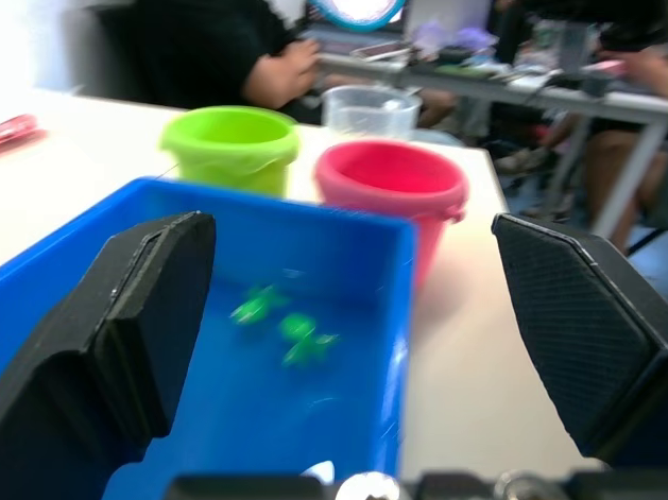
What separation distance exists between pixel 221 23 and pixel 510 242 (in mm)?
947

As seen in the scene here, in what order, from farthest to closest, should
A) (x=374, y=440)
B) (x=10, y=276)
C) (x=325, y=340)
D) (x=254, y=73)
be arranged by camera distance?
(x=254, y=73)
(x=325, y=340)
(x=10, y=276)
(x=374, y=440)

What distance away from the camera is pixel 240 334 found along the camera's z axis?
0.259 metres

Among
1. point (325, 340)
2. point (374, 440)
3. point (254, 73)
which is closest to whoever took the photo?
point (374, 440)

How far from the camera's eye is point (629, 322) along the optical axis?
0.196ft

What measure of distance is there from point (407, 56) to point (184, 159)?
1.026m

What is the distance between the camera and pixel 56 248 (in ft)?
0.723

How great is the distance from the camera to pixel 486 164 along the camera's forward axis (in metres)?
0.593

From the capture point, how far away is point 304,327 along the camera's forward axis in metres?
0.259

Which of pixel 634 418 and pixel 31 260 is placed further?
pixel 31 260

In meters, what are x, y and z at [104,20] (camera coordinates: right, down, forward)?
(-0.534, -0.533, 0.951)

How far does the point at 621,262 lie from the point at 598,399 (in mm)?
23

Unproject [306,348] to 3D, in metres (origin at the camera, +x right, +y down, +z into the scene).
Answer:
(-0.017, 0.059, 0.250)

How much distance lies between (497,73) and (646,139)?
0.398 meters

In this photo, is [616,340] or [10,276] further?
[10,276]

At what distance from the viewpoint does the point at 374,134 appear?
0.425 m

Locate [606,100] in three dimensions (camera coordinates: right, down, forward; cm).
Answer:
(65.9, -36.1, 99.4)

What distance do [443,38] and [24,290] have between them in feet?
4.455

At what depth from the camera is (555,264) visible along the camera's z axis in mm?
76

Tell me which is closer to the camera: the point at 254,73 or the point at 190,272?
the point at 190,272

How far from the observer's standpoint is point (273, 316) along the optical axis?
274 millimetres

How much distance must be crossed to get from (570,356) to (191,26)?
983mm

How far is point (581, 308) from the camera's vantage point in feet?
0.225
